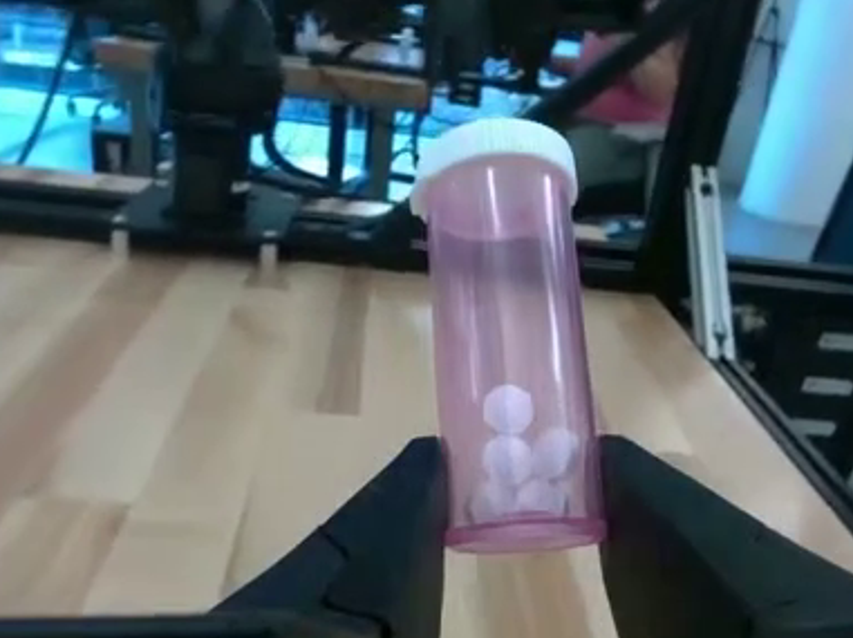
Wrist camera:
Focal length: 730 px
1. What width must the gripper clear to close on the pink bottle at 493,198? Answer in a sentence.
To grasp the pink bottle at 493,198, the gripper must open about 0.021 metres.
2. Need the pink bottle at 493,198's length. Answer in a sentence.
Taking its longest dimension, the pink bottle at 493,198 measures about 0.062 metres.
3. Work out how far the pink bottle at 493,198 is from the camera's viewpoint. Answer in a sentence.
The depth at the pink bottle at 493,198 is 0.107 metres.
